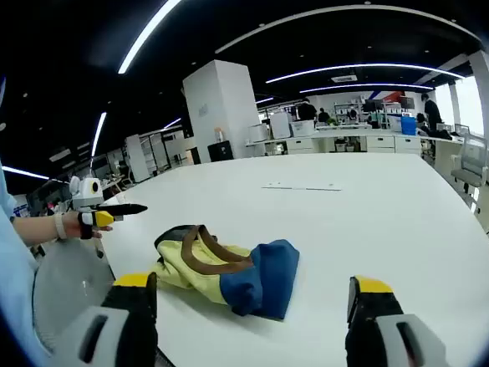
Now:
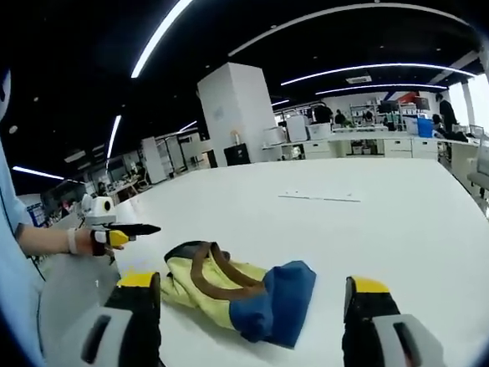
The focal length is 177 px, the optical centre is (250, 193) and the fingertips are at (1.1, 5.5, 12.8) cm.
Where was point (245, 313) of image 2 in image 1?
[235, 284]
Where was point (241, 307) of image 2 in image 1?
[231, 279]
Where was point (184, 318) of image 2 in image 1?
[176, 300]
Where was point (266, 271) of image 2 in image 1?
[251, 249]
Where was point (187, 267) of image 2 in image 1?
[177, 248]
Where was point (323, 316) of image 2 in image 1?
[309, 292]
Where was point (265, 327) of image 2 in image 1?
[255, 297]
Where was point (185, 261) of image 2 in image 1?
[176, 243]
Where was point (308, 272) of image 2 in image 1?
[291, 250]
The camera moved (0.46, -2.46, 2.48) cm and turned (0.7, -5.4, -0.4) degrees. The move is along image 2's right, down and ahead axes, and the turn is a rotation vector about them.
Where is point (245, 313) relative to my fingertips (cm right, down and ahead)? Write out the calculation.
In image 1: (235, 284)
Lens distortion: too large to triangulate
Estimated depth ≈ 17.1 cm
Right of the camera ≈ -0.6 cm
Down from the camera ≈ 14.0 cm
Offset = (right, down, depth) − fingertips = (-0.6, 14.0, 17.1) − (1.1, 5.5, 12.8) = (-1.7, 8.5, 4.3) cm
Between the fingers? no
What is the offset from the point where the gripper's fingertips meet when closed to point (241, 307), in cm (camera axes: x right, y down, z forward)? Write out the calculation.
In image 1: (231, 279)
Lens distortion: too large to triangulate
Estimated depth ≈ 18.1 cm
Right of the camera ≈ -1.0 cm
Down from the camera ≈ 13.7 cm
Offset = (right, down, depth) − fingertips = (-1.0, 13.7, 18.1) − (1.1, 5.5, 12.8) = (-2.1, 8.2, 5.3) cm
Between the fingers? no
